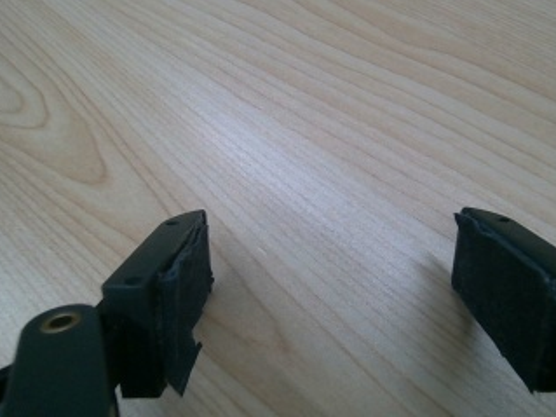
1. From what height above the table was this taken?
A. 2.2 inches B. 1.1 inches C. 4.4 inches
C
